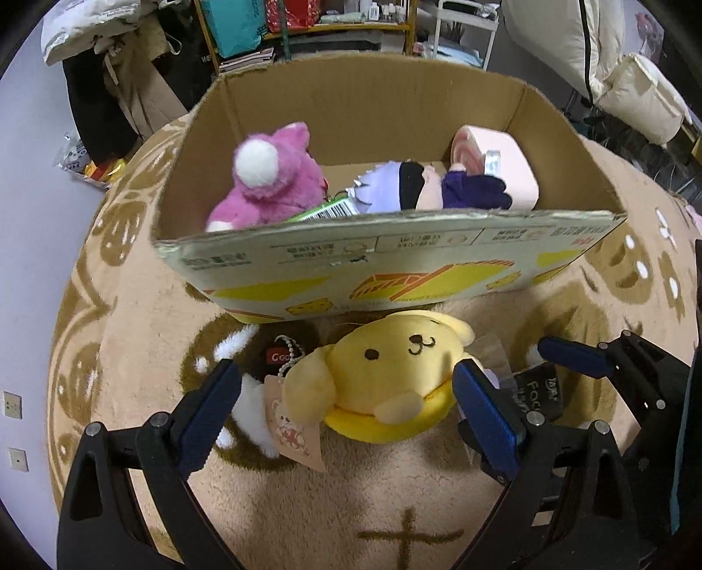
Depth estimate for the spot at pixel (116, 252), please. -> Roughly 223 millimetres
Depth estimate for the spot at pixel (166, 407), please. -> Roughly 156 millimetres
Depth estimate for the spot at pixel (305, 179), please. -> Roughly 130 millimetres
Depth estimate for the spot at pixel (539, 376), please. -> Roughly 145 millimetres
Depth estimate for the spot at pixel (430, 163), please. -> Roughly 233 millimetres
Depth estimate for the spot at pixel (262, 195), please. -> Roughly 115 millimetres
